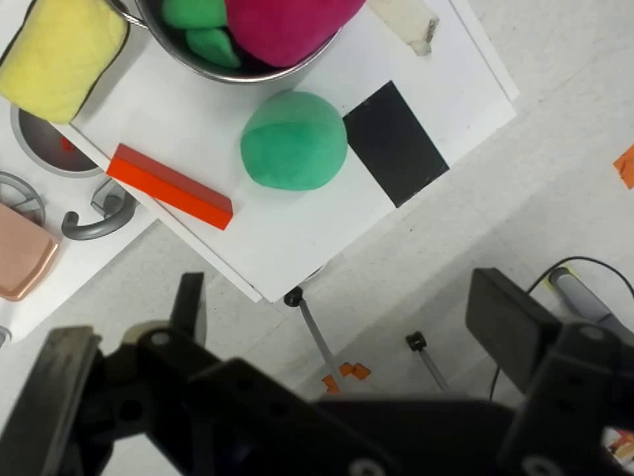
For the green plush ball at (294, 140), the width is 2.6 inches.
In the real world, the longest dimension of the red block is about 3.5 inches.
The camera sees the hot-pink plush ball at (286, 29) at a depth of 9.6 inches.
